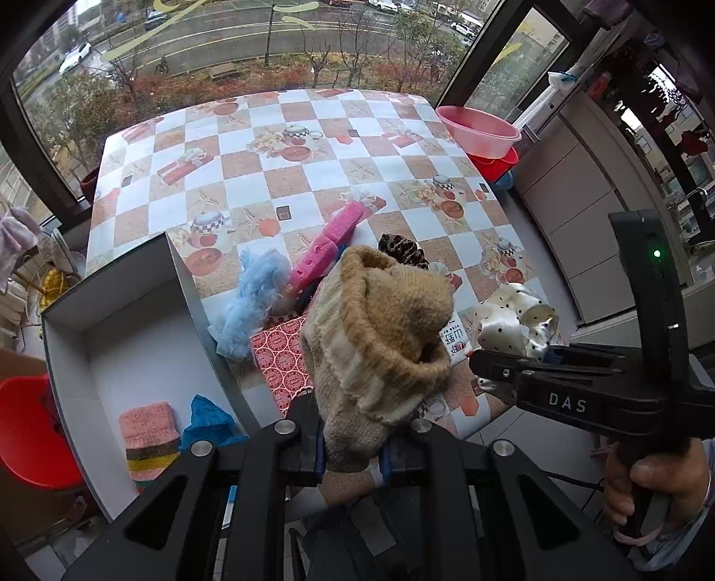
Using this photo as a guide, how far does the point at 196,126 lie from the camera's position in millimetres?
382

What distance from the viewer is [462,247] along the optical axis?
1.431ft

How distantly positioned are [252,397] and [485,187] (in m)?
0.590

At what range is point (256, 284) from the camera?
28.3 centimetres

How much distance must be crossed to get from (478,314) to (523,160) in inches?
63.08

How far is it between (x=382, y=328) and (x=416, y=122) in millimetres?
649

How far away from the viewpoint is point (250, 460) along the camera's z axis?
0.062 meters

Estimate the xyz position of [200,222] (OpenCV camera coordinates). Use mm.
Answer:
(-216, -118, 340)

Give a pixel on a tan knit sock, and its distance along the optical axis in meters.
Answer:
(380, 339), 0.065 meters

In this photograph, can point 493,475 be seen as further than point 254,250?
No

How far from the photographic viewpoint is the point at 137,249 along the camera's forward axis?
0.217 metres

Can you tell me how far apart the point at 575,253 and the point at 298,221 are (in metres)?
1.522

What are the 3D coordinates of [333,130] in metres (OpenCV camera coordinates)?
(-0.033, -0.338, 0.454)

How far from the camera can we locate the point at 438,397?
0.341m

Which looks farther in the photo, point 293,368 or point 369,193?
point 369,193

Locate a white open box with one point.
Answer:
(130, 322)

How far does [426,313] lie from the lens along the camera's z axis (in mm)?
68

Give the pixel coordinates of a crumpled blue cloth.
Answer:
(207, 423)

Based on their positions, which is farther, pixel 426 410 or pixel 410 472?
pixel 426 410

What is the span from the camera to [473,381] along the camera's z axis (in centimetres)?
36.0
